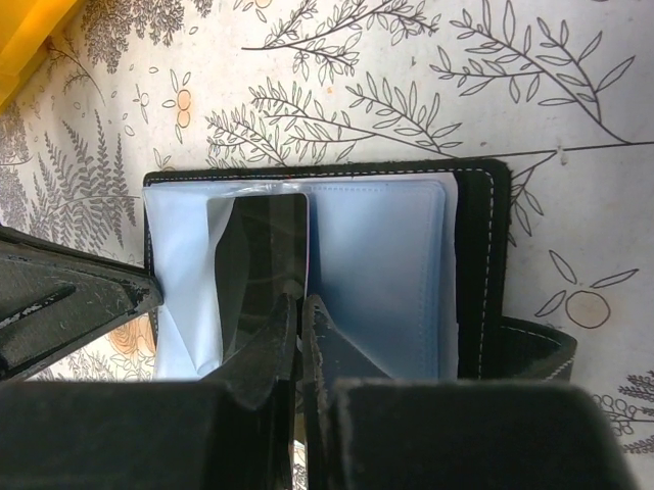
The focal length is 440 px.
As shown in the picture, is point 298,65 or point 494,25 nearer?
point 494,25

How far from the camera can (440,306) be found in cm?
12.3

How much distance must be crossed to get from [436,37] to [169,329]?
0.16m

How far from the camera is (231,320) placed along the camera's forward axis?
0.17 meters

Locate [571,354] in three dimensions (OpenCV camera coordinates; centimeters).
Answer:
(5.9, 2.7, 11.0)

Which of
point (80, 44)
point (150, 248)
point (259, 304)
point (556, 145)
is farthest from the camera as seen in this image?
point (80, 44)

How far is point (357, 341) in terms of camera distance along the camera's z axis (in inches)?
5.50

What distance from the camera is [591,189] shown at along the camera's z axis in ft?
0.35

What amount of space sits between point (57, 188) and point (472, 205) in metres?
0.27

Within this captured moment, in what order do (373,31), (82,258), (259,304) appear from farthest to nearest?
(82,258) → (259,304) → (373,31)

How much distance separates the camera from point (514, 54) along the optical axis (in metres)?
0.11

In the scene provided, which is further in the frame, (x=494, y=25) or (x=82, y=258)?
(x=82, y=258)

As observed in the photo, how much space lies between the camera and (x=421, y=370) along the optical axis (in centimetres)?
12.8

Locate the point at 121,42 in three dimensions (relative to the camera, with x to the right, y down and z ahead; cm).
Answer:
(-10.4, -10.2, 21.6)

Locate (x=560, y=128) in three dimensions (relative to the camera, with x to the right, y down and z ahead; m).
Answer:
(0.056, -0.028, 0.108)

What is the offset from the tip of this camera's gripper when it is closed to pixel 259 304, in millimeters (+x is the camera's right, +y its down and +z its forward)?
(-16, 2, 14)

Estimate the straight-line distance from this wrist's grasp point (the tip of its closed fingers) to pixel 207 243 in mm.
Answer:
53

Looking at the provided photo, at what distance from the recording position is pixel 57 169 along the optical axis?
0.904 ft

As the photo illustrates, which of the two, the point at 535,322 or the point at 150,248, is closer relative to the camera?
the point at 535,322

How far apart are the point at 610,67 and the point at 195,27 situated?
0.15m

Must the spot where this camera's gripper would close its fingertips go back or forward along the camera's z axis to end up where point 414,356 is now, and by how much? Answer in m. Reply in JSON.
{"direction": "back", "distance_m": 0.020}

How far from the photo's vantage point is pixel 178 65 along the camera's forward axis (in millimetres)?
191

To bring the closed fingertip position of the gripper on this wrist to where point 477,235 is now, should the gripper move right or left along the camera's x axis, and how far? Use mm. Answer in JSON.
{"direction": "right", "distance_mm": 49}

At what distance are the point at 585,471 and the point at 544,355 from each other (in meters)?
0.09

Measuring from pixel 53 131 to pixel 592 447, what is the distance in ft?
1.06

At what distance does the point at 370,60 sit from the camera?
0.14 meters
